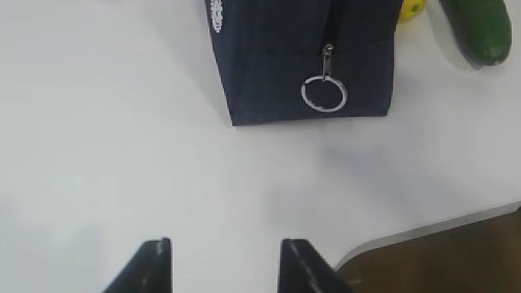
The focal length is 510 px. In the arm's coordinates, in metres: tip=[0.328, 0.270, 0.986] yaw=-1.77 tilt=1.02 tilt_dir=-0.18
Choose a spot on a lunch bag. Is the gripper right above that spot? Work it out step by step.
Lunch bag: at (299, 2)
Spot straight below the gripper: below the image
Offset right in the image ≈ 0.043 m
Offset up in the image ≈ 0.201 m
Image right, in the arm's axes = (cos(yaw), sin(yaw)) = (cos(-1.77), sin(-1.77)) = (-0.198, -0.980)
Image up, in the arm's axes = (-sin(yaw), cos(yaw)) = (0.980, -0.198)
Move = offset right × image right + offset up × image up = 0.043 × (-0.198, -0.980) + 0.201 × (0.980, -0.198) = (0.188, -0.082) m
Goal = tip + move = (0.328, 0.270) + (0.188, -0.082) = (0.516, 0.188) m
Length of the move = √(0.188² + (-0.082)²) = 0.205 m
Lined up (within 0.02 m)? 0.205 ≥ 0.02, so no
